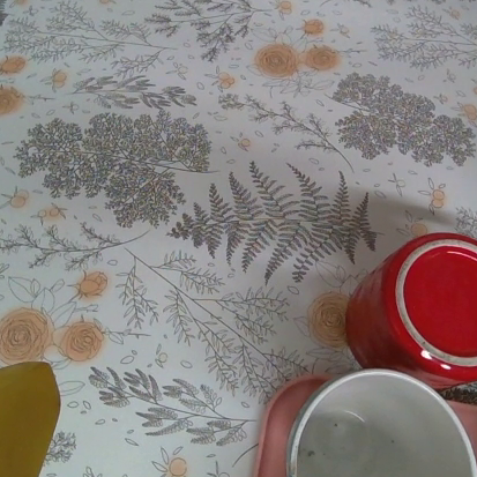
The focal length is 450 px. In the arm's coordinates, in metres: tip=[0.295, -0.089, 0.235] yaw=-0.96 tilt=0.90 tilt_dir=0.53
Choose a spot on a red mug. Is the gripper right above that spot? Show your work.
Red mug: pixel (438, 315)
Spot straight below the gripper: (249, 413)
Error right in the picture ≈ 0.098 m
Error up in the picture ≈ 0.044 m
Picture right, in the arm's axes = (cos(yaw), sin(yaw)) = (cos(-0.96), sin(-0.96)) = (0.574, -0.819)
Picture up, in the arm's axes = (-sin(yaw), cos(yaw)) = (0.819, 0.574)
Move = error right × picture right + error up × picture up = 0.098 × (0.574, -0.819) + 0.044 × (0.819, 0.574) = (0.092, -0.055) m
Goal = tip + move = (0.295, -0.089) + (0.092, -0.055) = (0.387, -0.144) m
Distance to move = √(0.092² + (-0.055)²) = 0.107 m
Lined up (within 0.02 m)? 0.107 ≥ 0.02, so no
